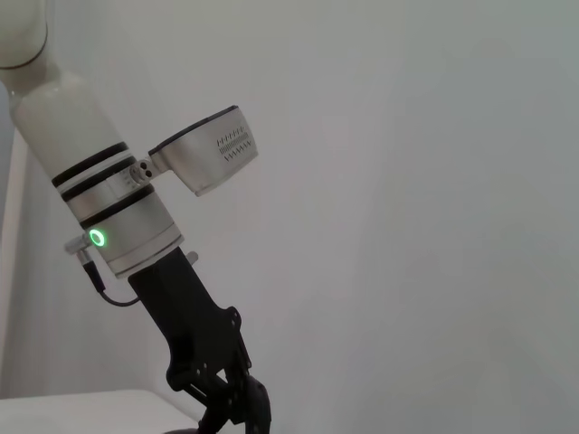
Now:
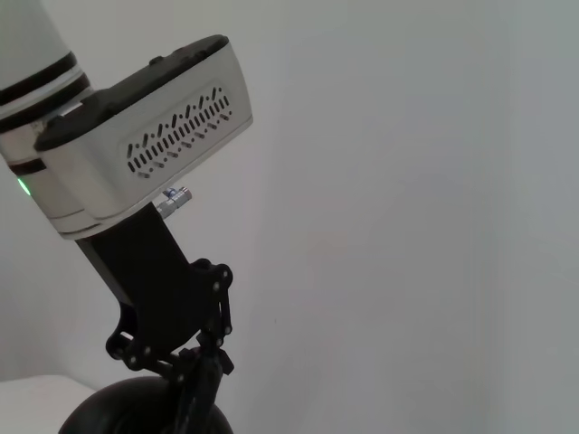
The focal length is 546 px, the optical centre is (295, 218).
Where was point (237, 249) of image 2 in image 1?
[333, 284]
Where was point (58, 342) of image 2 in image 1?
[149, 356]
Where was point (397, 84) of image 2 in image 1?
[518, 130]
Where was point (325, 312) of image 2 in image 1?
[423, 359]
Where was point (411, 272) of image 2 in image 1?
[523, 328]
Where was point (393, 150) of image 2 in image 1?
[510, 197]
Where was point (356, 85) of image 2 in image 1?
[472, 128]
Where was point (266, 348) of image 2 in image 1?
[357, 389]
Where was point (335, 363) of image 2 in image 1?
[432, 414]
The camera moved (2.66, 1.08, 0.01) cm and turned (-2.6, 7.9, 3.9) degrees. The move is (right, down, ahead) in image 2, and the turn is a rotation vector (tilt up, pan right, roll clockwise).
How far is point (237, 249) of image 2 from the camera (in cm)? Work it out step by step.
Match in image 1: (333, 284)
Lens distortion: small
Without the rotation = (333, 284) rotated by (2.6, -7.9, -3.9) degrees = (261, 259)
Shift in x = 261 - 237 = 24 px
Pixels from centre = 261 - 295 = -34 px
Depth = (focal length * move right - pixels from centre * move ahead) / shift = (546 * 2.66 - (-34) * 0.01) / 24 = (1452.36 - (-0.34)) / 24 = 1452.7 / 24 = 60.5 cm
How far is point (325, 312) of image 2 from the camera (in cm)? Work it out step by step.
Match in image 1: (423, 359)
Lens distortion: small
Without the rotation = (423, 359) rotated by (2.6, -7.9, -3.9) degrees = (353, 324)
Shift in x = 353 - 325 = 28 px
Pixels from centre = 353 - 295 = 58 px
Depth = (focal length * move right - pixels from centre * move ahead) / shift = (546 * 2.66 - 58 * 0.01) / 28 = (1452.36 - 0.58) / 28 = 1451.78 / 28 = 51.8 cm
